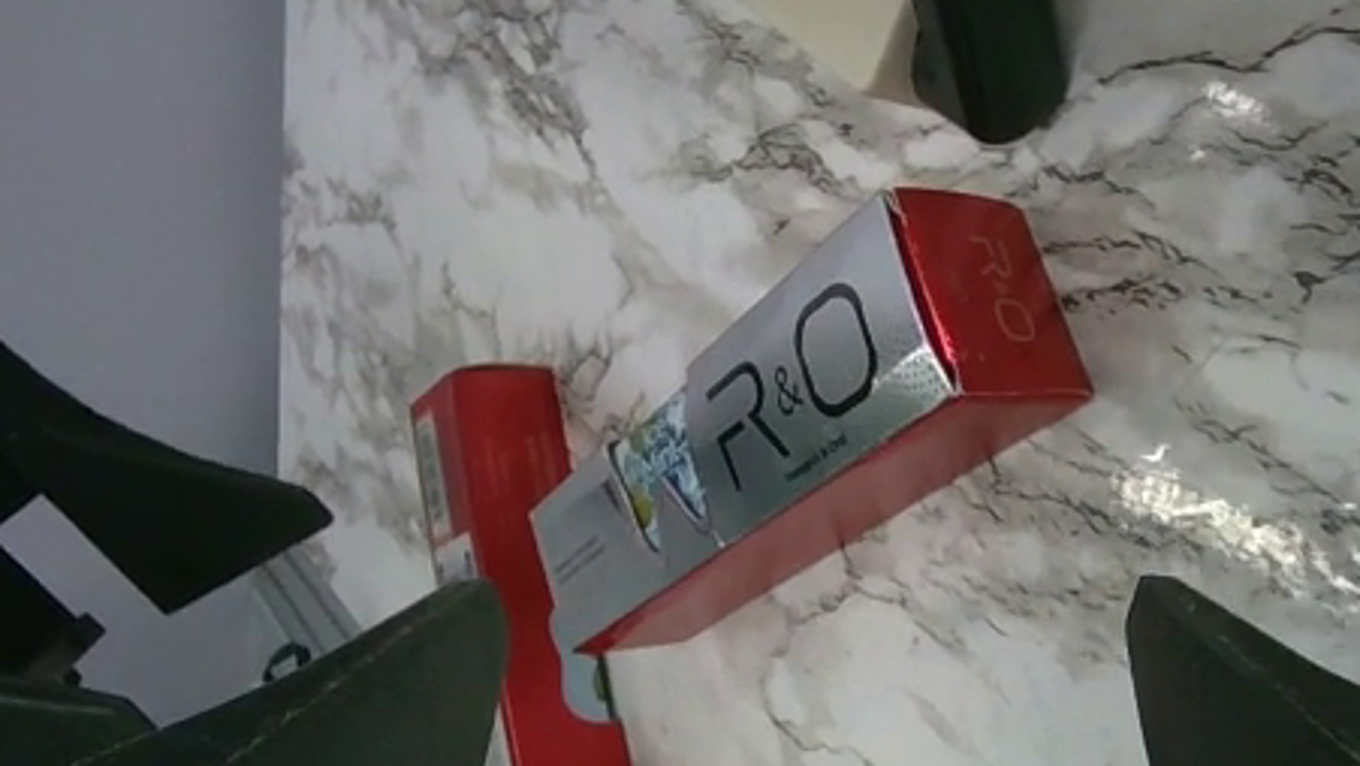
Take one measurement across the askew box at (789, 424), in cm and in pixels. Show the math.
Physical size ~ 6.0 cm
Endpoints: (732, 327), (854, 534)
Size in the image = sqrt((854 - 732)**2 + (534 - 327)**2) = 240 px
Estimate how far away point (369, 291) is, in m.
0.584
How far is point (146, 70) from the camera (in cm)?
65.1
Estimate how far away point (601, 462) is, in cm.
33.1
